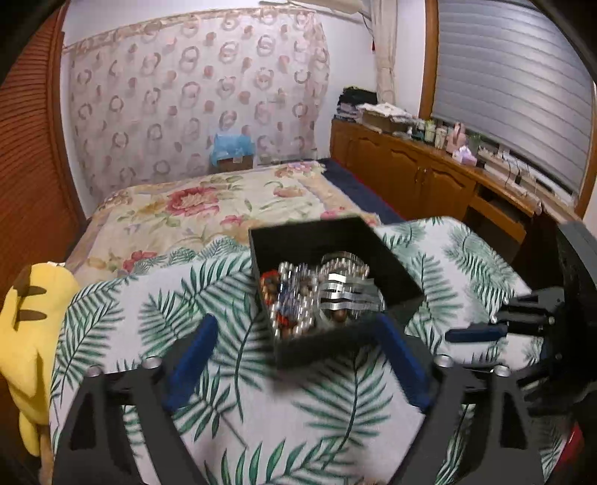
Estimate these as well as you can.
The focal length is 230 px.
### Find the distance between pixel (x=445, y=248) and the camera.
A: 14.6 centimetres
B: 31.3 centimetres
B: 31.3 centimetres

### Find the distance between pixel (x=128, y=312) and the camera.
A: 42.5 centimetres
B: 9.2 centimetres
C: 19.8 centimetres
C: 19.8 centimetres

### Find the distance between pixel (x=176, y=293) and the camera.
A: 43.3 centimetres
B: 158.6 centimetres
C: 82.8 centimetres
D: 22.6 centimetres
D: 22.6 centimetres

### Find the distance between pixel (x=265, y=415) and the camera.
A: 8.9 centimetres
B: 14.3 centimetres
B: 14.3 centimetres

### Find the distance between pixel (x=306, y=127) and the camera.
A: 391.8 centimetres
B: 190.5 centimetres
B: 190.5 centimetres

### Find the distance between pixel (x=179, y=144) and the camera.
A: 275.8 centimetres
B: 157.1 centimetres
B: 157.1 centimetres

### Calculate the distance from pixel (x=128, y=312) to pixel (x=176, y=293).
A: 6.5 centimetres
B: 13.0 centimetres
A: 6.5 centimetres

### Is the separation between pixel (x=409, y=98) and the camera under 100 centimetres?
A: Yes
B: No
B: No

